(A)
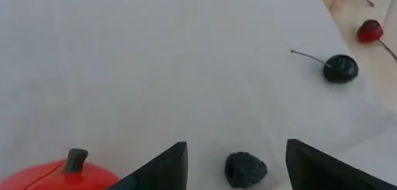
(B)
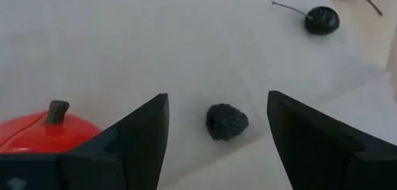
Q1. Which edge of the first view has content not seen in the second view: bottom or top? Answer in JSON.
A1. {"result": "top"}

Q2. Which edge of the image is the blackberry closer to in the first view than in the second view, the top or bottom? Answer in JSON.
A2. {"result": "bottom"}

